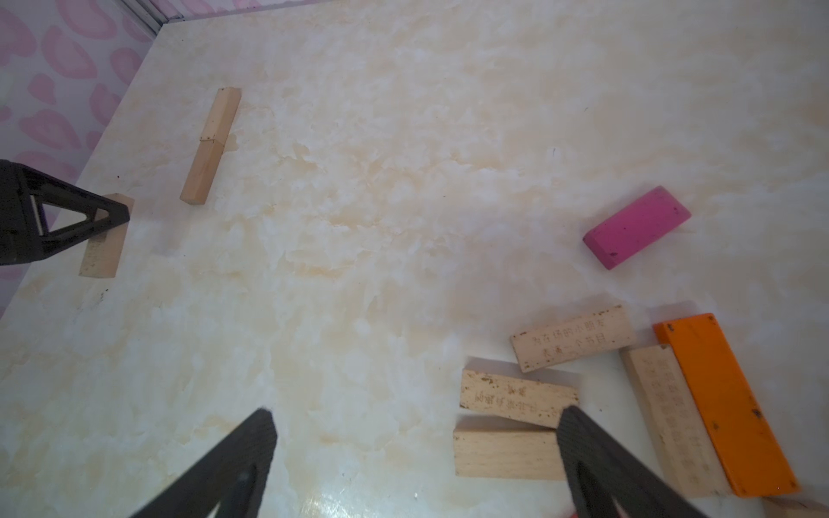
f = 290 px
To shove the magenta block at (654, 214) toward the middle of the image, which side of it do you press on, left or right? right
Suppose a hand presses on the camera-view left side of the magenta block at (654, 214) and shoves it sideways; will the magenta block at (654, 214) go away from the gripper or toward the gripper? away from the gripper
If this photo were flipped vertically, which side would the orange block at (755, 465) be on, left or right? right
